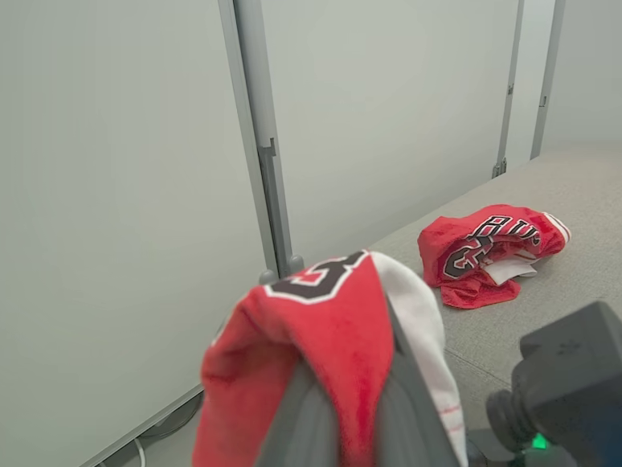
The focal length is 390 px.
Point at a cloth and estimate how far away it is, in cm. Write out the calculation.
Pixel: (474, 243)
Endpoints: (424, 270), (570, 237)
Size in the image = sqrt((570 - 424)^2 + (270 - 237)^2) = 150 px
Real size: about 18.6 cm
Distance from the camera = focal length * real size / size in the image = 390 * 18.6 / 150 = 48.4 cm
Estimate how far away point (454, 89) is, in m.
1.138
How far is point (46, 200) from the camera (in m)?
0.492
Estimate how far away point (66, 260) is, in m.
0.529
